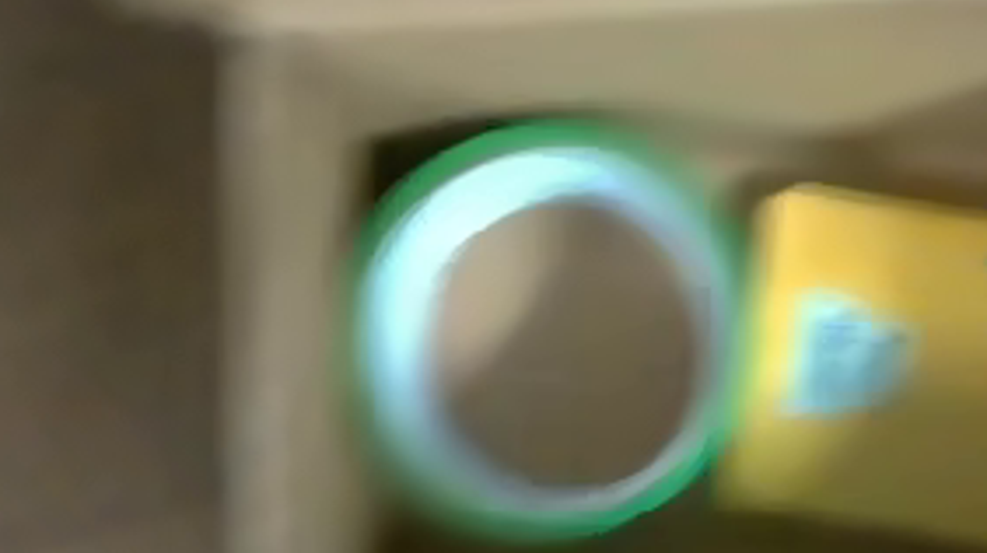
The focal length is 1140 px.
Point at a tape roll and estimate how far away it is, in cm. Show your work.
Location: (547, 162)
Opposite edges: (546, 124), (546, 537)
Size in the image = 537 - 124 = 413 px
Actual size ≈ 9.9 cm
Depth = focal length × actual size / size in the image = 1140 × 9.9 / 413 = 27.3 cm
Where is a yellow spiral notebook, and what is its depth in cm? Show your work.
Location: (922, 337)
Opposite edges: (888, 526), (936, 204)
Size in the image = √((936 - 888)² + (526 - 204)²) = 326 px
Actual size ≈ 8.0 cm
Depth = focal length × actual size / size in the image = 1140 × 8.0 / 326 = 28.0 cm
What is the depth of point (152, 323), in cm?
30.2
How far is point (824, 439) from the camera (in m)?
0.275
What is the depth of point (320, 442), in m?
0.236
